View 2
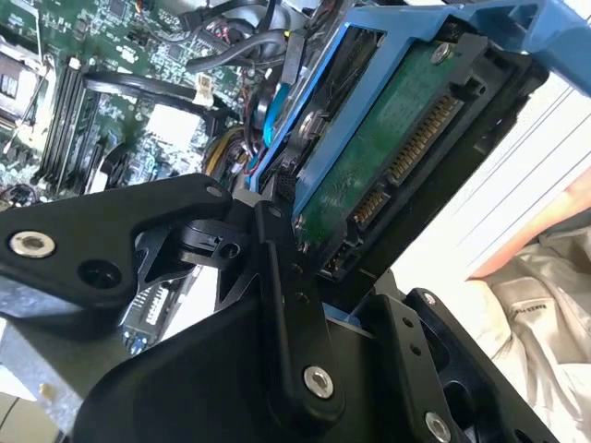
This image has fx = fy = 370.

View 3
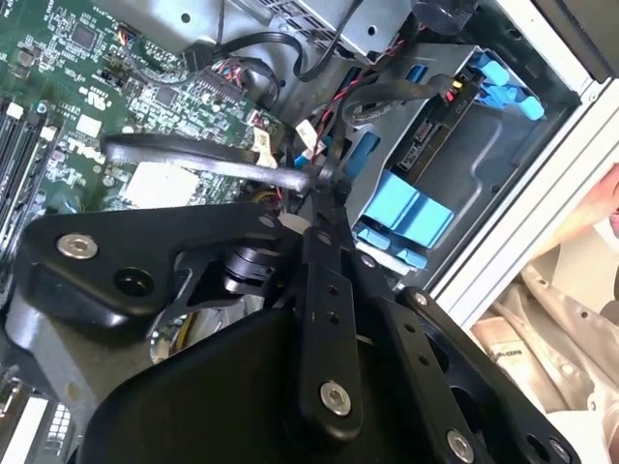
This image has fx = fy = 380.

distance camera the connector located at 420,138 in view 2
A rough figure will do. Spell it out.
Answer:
Nine centimetres.
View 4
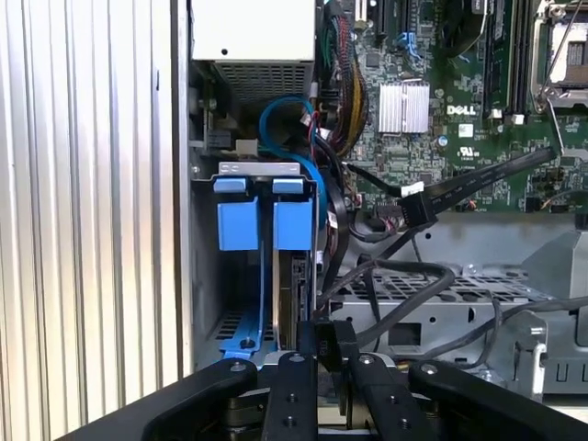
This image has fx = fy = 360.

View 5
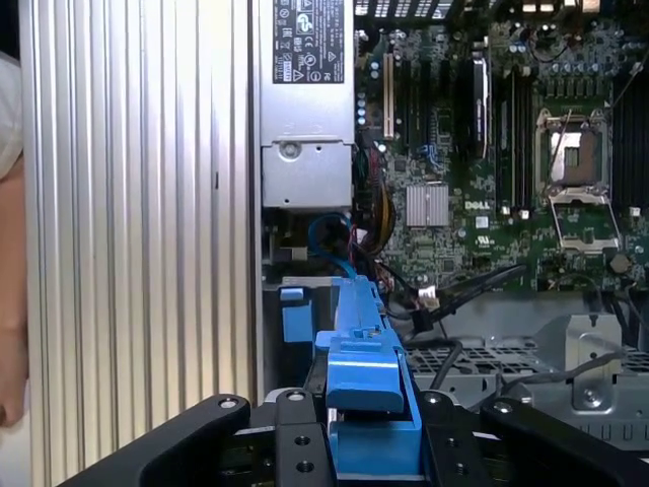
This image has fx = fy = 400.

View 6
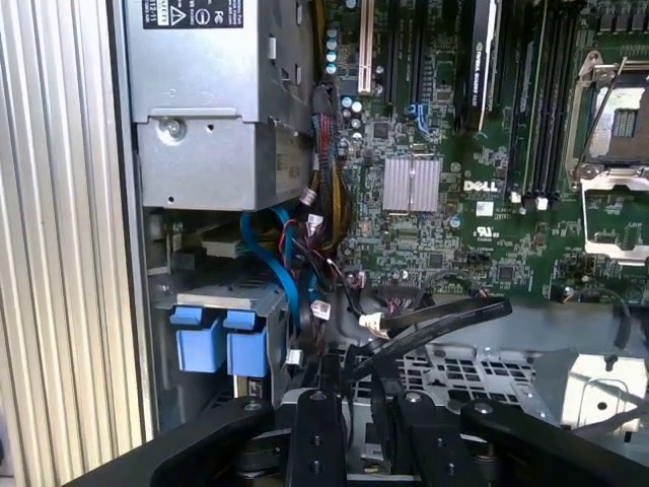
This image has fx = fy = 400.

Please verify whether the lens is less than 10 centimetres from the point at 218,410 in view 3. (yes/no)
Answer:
Yes.
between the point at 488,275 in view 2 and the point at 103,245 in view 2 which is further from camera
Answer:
The point at 488,275 in view 2.
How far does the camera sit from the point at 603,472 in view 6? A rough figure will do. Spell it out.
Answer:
Eight centimetres.
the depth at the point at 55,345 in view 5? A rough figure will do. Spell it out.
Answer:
Forty-five centimetres.
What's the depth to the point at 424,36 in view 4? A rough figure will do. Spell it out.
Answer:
Thirty-two centimetres.
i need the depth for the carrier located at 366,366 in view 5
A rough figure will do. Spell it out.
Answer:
Eleven centimetres.
